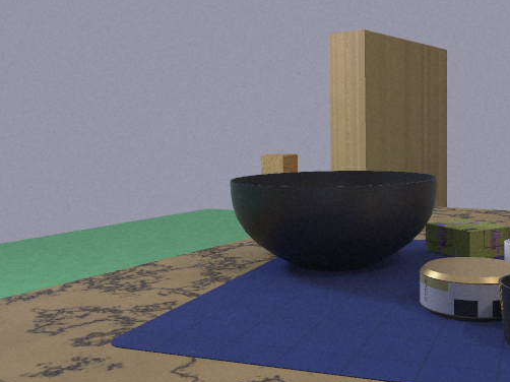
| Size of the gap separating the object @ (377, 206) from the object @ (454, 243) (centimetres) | 3 |
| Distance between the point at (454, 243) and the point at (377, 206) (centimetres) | 17 |
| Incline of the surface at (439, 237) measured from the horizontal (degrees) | 90 |
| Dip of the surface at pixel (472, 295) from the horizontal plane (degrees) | 90 |
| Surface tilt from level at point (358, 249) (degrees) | 45 |
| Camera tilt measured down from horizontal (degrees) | 5 |
